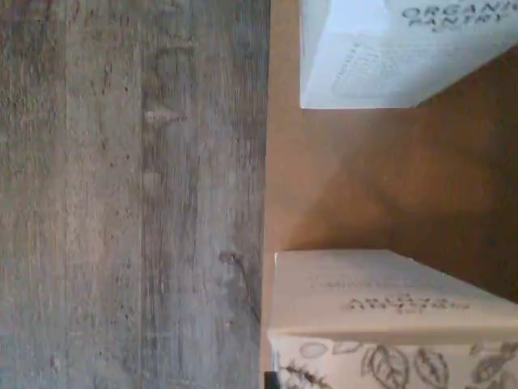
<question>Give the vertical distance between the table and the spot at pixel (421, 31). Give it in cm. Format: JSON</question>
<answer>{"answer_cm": 15.1}</answer>
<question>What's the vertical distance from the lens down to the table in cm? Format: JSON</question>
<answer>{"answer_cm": 28.7}</answer>
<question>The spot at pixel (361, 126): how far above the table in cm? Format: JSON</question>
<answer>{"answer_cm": 0.0}</answer>
